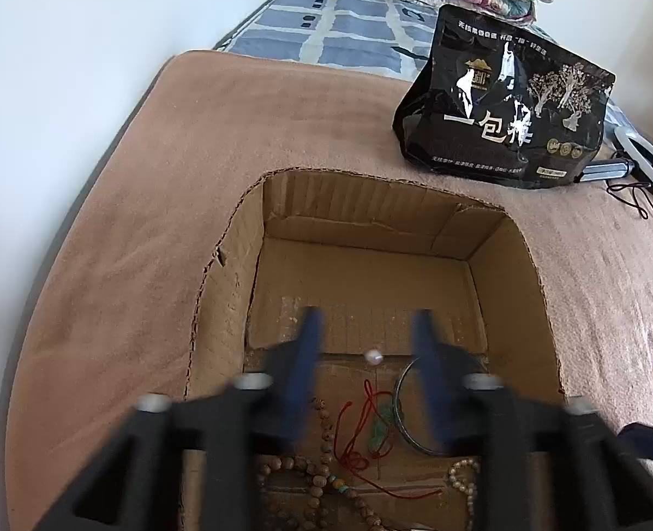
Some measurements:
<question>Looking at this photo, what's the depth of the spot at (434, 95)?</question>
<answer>It's 0.238 metres away.</answer>
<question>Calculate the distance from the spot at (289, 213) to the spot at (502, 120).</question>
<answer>0.212 metres</answer>
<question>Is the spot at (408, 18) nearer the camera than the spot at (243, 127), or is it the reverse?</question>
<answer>The spot at (243, 127) is closest.</answer>
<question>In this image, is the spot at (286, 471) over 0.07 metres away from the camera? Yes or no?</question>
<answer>yes</answer>
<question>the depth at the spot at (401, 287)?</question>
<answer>About 0.223 metres.</answer>
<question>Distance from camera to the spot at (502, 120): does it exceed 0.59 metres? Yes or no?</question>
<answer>no</answer>
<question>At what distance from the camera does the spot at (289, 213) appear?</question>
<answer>Close to 0.214 metres.</answer>
